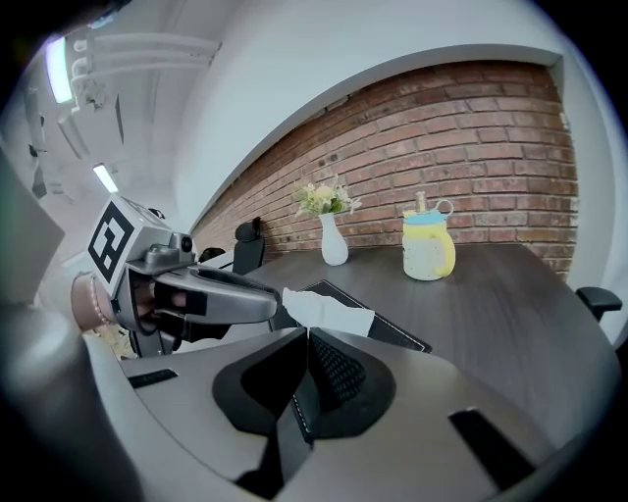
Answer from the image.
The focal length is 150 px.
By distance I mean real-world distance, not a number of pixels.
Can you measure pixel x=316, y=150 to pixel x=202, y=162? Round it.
131 cm

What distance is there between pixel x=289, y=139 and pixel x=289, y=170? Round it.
17 cm

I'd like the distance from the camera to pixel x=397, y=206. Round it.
53 cm

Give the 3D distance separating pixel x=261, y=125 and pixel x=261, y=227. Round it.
71 cm

